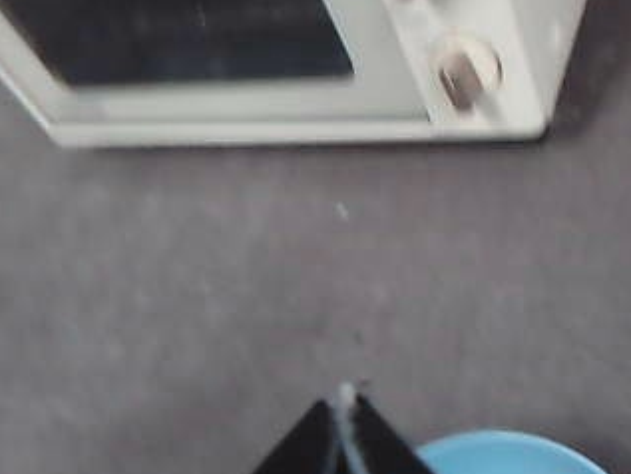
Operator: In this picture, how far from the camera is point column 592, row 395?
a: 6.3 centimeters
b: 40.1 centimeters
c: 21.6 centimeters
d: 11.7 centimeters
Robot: b: 40.1 centimeters
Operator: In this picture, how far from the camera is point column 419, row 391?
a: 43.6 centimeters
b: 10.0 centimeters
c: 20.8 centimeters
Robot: a: 43.6 centimeters
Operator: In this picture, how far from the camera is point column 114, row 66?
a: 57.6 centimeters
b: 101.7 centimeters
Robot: a: 57.6 centimeters
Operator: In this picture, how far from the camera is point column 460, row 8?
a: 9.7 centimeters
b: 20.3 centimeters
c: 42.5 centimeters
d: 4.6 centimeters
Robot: c: 42.5 centimeters
